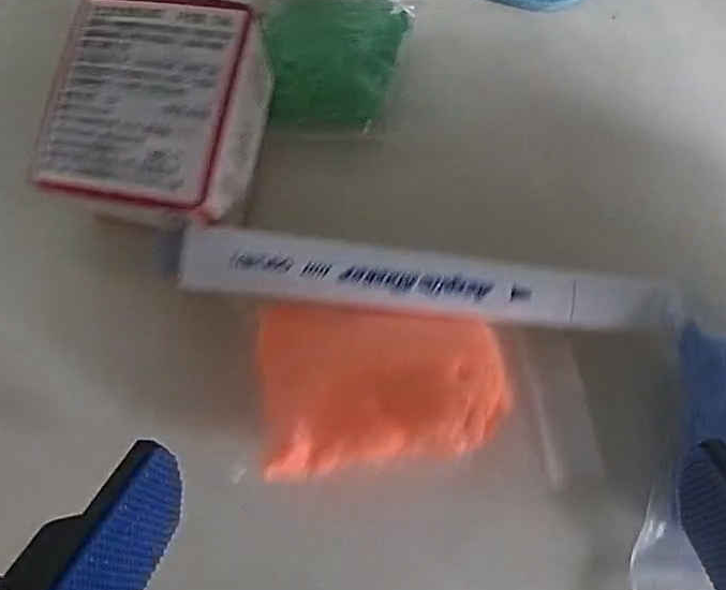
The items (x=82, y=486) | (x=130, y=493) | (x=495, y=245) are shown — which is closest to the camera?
(x=130, y=493)

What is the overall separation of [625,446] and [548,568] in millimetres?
34

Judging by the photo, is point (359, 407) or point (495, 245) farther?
point (495, 245)

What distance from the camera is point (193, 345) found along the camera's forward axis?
0.14 metres

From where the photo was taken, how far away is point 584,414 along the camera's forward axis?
14.2 centimetres

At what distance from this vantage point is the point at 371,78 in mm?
160

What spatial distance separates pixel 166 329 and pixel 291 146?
55 millimetres

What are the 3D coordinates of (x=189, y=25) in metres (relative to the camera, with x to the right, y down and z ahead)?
(-0.033, -0.049, 0.111)

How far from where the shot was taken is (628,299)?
145 mm

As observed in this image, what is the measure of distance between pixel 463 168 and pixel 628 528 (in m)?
0.10

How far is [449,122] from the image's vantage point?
169 mm

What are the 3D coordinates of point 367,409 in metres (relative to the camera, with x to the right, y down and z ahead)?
(0.001, 0.023, 0.131)

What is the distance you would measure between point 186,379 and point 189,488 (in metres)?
0.02

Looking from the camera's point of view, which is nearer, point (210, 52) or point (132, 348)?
point (210, 52)

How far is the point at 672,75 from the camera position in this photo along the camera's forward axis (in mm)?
186

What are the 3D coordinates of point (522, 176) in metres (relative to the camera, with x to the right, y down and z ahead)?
(0.041, -0.031, 0.165)

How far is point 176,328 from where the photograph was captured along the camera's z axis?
0.463 feet

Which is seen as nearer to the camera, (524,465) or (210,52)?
(210,52)

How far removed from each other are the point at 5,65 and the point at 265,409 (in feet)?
0.42

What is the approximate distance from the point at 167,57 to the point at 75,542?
3.22 inches

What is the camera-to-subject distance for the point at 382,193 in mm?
159

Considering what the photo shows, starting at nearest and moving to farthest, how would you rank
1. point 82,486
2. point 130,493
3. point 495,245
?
1. point 130,493
2. point 82,486
3. point 495,245

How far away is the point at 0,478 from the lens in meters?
0.12
